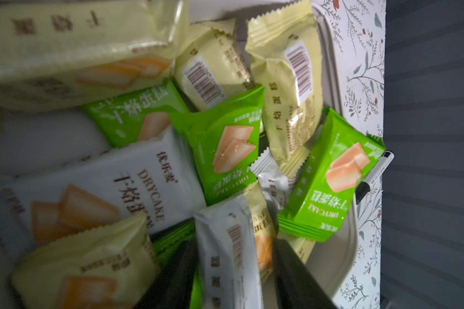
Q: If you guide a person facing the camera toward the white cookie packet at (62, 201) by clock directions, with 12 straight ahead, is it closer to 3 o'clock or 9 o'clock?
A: 3 o'clock
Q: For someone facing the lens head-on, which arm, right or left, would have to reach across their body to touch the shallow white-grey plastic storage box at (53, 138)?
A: left
